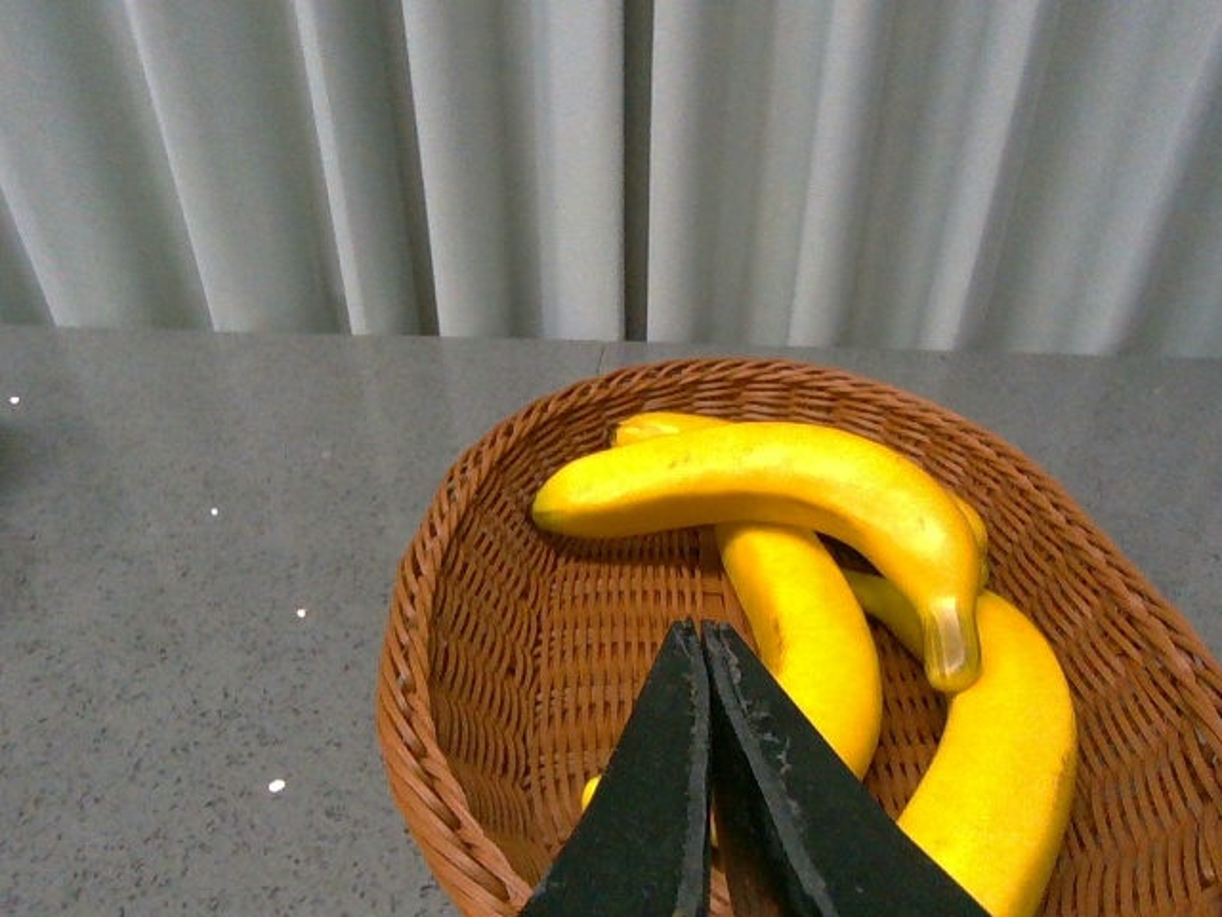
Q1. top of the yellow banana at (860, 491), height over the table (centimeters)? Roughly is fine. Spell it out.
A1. Nine centimetres.

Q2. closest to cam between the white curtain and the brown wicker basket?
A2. The brown wicker basket.

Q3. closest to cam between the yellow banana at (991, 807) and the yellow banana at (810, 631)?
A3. The yellow banana at (991, 807).

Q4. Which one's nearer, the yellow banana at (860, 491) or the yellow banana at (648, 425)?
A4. The yellow banana at (860, 491).

